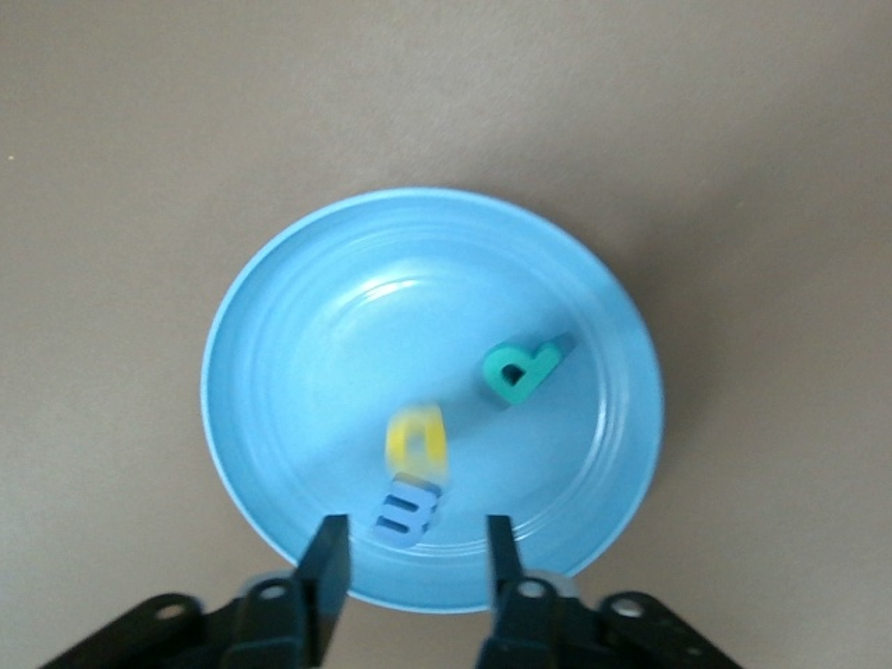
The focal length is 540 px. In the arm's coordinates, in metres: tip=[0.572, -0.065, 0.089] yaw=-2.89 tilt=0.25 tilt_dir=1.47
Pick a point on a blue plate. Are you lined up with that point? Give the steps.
Blue plate: pixel (370, 312)
Where the gripper would land: (444, 415)
Error right in the image: about -0.032 m
Error up in the image: about 0.048 m
Image right, in the arm's axes = (cos(yaw), sin(yaw)) = (cos(-2.89), sin(-2.89)) = (-0.969, -0.249)
Image up, in the arm's axes = (-sin(yaw), cos(yaw)) = (0.249, -0.969)
Move = error right * image right + error up * image up = -0.032 * (-0.969, -0.249) + 0.048 * (0.249, -0.969) = (0.043, -0.039) m
Goal = tip + move = (0.572, -0.065) + (0.043, -0.039) = (0.615, -0.104) m
Length of the move = sqrt(0.043^2 + (-0.039)^2) = 0.058 m
Lined up (within 0.02 m)? 0.058 >= 0.02, so no
